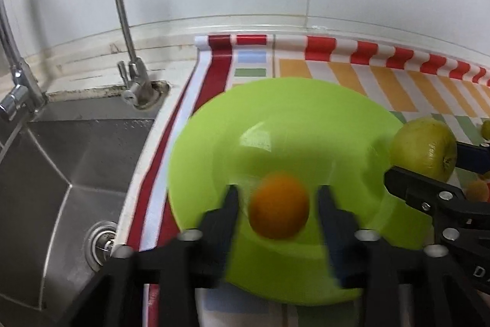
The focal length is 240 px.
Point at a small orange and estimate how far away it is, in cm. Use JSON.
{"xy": [280, 202], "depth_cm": 10.0}
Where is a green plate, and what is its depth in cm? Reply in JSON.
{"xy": [318, 131], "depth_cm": 22.2}
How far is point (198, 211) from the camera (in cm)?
14.6
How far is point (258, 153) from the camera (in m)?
0.199
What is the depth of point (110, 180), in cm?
34.6
